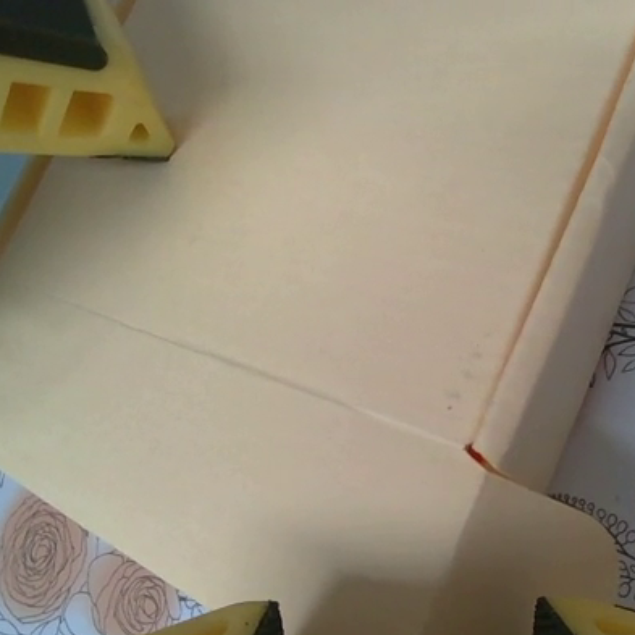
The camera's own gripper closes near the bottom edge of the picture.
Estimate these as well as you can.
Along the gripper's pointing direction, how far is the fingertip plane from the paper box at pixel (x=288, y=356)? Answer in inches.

1.4 inches

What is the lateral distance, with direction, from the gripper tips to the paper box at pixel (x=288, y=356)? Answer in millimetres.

left 21 millimetres

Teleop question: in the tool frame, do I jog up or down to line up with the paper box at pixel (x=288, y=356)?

up

